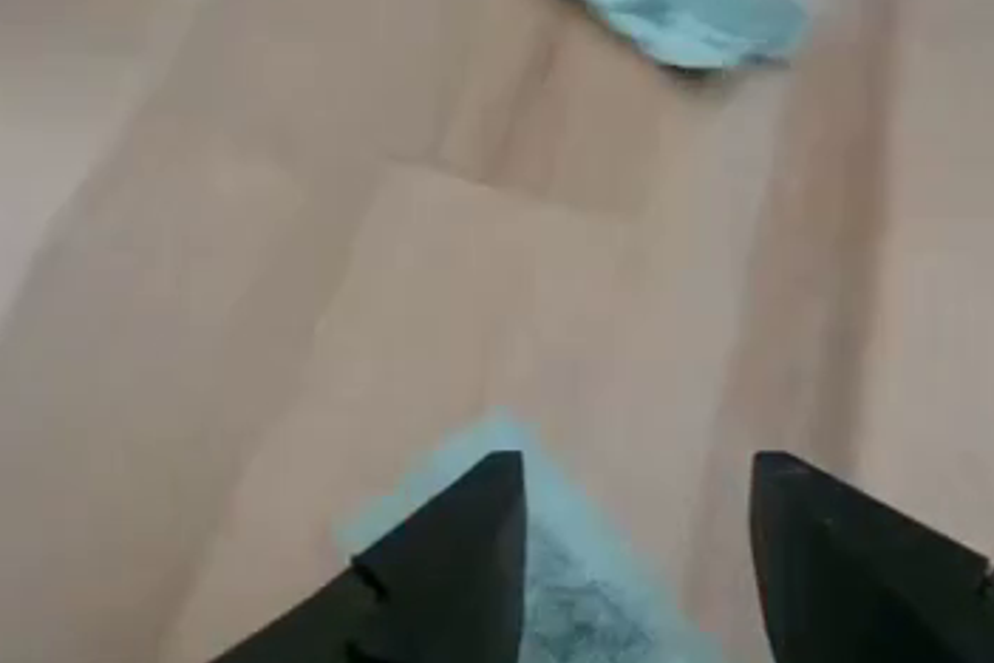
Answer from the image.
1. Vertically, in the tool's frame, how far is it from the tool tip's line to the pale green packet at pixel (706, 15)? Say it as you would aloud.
Five centimetres up
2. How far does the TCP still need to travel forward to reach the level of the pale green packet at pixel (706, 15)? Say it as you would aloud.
Eleven centimetres
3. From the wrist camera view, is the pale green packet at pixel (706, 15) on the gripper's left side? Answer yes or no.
No
